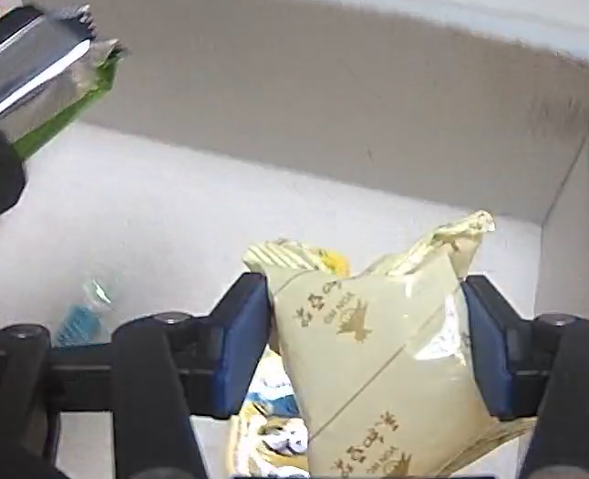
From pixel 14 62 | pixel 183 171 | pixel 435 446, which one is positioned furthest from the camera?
pixel 183 171

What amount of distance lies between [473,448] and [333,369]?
0.032m

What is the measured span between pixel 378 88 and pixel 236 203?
94 millimetres

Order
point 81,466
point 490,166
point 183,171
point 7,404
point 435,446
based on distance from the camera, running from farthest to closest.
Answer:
point 183,171 → point 490,166 → point 81,466 → point 435,446 → point 7,404

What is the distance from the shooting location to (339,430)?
129 millimetres

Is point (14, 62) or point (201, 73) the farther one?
point (201, 73)

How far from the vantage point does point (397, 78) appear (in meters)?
0.278

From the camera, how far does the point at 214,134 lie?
0.337 metres

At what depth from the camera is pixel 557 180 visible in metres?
0.297

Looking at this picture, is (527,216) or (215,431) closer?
(215,431)

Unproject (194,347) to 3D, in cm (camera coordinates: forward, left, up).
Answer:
(10.5, 1.6, -1.7)

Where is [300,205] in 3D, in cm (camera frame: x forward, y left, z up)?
(33.4, -0.3, 1.6)

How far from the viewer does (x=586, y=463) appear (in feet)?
0.204

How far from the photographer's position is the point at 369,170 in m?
0.328

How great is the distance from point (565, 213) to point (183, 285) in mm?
175

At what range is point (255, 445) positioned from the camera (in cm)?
25.8

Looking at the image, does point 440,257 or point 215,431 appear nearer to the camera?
point 440,257

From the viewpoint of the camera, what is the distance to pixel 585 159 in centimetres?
26.4

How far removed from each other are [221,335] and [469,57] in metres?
0.192

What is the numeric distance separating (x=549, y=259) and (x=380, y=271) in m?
0.188

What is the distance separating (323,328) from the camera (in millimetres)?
135

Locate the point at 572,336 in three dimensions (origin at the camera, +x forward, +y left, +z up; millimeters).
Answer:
(94, -40, -15)

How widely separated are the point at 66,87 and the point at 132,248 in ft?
0.516
